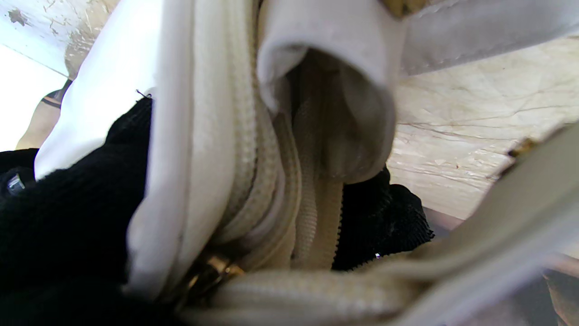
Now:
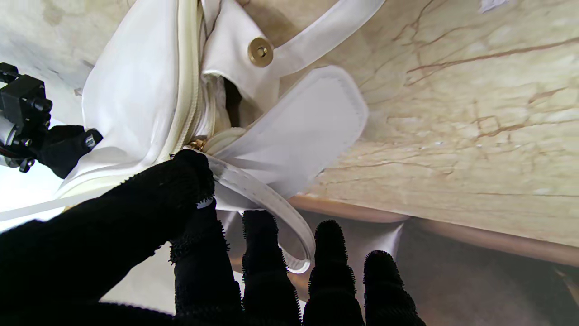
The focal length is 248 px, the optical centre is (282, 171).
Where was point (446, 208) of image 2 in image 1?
[461, 210]
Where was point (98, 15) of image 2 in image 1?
out of view
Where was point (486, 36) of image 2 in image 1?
out of view
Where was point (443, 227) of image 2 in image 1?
[446, 219]
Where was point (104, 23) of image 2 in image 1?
out of view
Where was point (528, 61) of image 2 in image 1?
out of view
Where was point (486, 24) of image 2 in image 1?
out of view
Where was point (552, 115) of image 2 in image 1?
out of view
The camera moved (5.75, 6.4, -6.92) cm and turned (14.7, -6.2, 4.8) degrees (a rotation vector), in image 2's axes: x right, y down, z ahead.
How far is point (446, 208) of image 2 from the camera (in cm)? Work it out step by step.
Same point in image 1: (461, 210)
Lens distortion: small
With the camera's turn undone = (461, 210) rotated by (-14.7, 6.2, -4.8) degrees = (528, 267)
Disparity in x = 528 - 446 = 82 px
Pixels from centre = 528 - 282 = 246 px
Depth = (focal length * move right - pixels from centre * move ahead) / disparity = (248 * 5.75 - 246 * (-6.92)) / 82 = (1426 - (-1702.32)) / 82 = 3128.32 / 82 = 38.2 cm
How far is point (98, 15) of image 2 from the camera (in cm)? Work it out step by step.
Same point in image 1: out of view, so can't triangulate
Depth: about 23.0 cm
